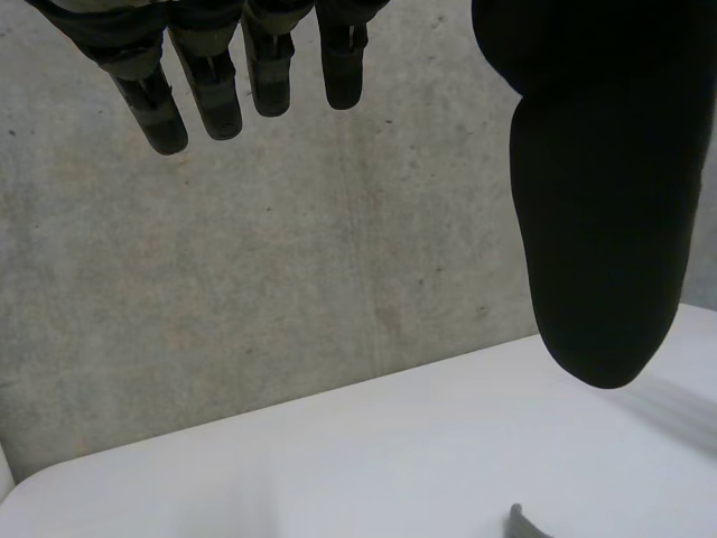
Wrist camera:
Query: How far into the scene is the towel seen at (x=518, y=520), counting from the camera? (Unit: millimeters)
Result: 419
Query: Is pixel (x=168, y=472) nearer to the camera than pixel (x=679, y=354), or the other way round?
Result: pixel (x=168, y=472)
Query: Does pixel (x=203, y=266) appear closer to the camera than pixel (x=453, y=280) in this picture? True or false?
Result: true
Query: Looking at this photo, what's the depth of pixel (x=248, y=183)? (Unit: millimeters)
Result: 661
